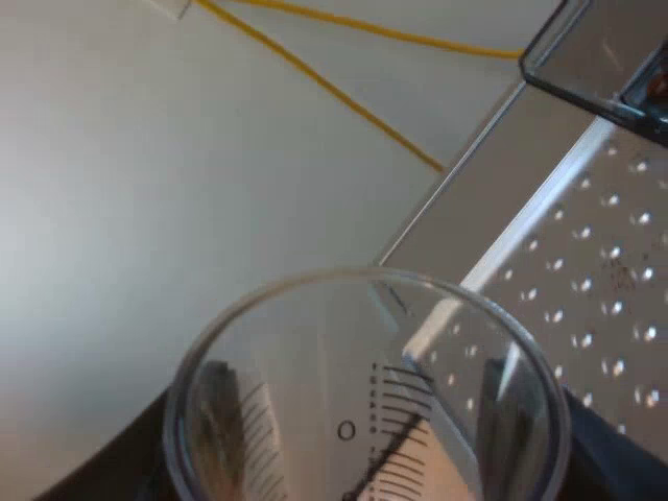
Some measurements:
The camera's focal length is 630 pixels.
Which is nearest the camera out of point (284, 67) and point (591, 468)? Point (591, 468)
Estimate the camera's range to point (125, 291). 93.5 cm
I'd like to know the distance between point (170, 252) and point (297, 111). 27.7 cm
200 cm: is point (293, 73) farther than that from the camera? No
